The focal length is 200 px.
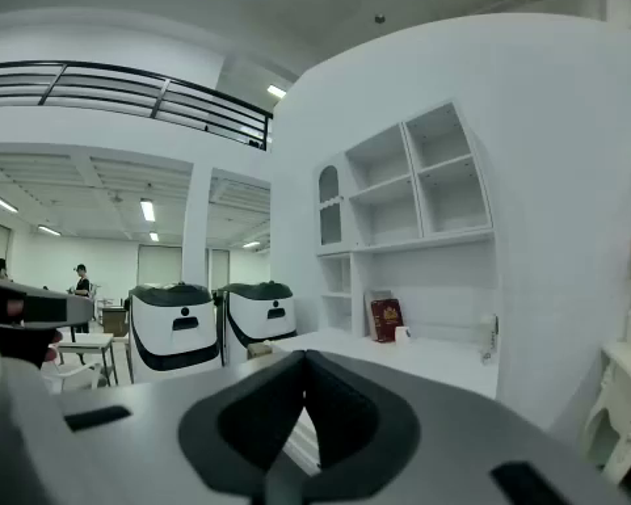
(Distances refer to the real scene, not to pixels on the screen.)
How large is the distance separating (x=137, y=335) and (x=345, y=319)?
1.428 metres

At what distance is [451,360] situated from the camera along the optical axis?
2.239 feet

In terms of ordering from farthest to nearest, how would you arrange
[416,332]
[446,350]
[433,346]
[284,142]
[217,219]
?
[217,219] → [284,142] → [416,332] → [433,346] → [446,350]

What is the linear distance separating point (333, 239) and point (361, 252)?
0.621 feet

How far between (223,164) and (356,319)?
88.64 inches

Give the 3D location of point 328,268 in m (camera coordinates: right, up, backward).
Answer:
(0.093, -0.111, -1.385)

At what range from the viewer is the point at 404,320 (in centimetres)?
110.5

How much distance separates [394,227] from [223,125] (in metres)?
2.746

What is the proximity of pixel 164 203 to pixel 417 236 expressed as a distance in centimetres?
442.6

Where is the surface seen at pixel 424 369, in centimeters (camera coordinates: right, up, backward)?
(42.7, -45.2, -65.5)

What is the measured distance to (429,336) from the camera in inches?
38.55

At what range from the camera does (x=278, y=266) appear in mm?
2277

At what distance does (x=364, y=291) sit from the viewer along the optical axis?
117.2 cm

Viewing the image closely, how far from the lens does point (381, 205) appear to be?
1273 mm

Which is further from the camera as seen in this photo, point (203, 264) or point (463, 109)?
point (203, 264)

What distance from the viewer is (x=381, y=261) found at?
1.260m

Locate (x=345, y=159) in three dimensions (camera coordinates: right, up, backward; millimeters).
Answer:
(200, 607, -1217)

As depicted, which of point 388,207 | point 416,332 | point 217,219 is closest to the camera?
point 416,332

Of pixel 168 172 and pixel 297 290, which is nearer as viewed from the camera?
pixel 297 290

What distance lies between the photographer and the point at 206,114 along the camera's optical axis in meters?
2.293

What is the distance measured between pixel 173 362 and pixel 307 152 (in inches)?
84.39

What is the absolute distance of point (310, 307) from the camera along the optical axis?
70.89 inches
